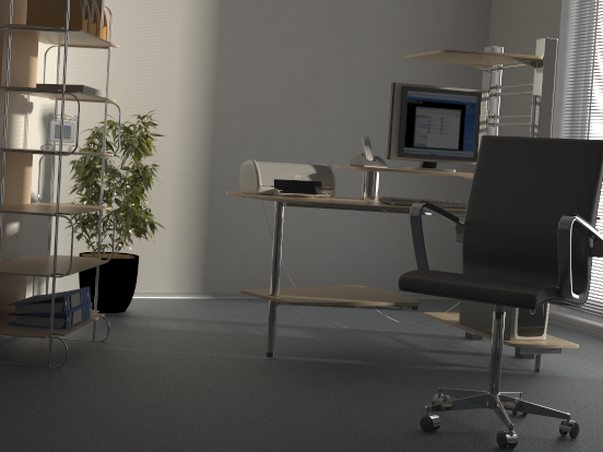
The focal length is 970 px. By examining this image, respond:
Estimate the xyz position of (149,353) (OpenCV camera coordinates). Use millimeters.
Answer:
(-683, 569, 4351)

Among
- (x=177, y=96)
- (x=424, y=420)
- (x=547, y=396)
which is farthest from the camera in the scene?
(x=177, y=96)

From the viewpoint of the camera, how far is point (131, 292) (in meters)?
5.35

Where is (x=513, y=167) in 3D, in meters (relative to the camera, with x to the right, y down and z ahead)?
(0.80, -0.22, 3.67)

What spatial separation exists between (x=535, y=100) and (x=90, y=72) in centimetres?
262

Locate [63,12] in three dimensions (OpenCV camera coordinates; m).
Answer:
(-1.00, -0.90, 4.04)

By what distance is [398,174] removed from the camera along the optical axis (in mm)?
6524

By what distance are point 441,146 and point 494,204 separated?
1171 mm

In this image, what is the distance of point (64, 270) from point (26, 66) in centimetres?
94

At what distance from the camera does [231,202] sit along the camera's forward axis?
241 inches

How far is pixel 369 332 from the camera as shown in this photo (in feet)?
17.2

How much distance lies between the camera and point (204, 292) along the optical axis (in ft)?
20.0

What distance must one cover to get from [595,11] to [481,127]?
1.61 metres

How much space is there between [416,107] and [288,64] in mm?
1644

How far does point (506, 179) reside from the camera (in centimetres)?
367

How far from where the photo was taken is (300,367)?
14.0ft

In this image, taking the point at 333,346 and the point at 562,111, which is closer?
the point at 333,346

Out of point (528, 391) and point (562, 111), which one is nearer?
point (528, 391)

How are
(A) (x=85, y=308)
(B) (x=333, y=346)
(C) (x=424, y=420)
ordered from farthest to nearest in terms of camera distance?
(B) (x=333, y=346) → (A) (x=85, y=308) → (C) (x=424, y=420)

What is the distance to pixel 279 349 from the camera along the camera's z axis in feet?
15.1

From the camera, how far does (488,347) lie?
501 cm

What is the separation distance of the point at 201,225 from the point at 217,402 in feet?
8.47
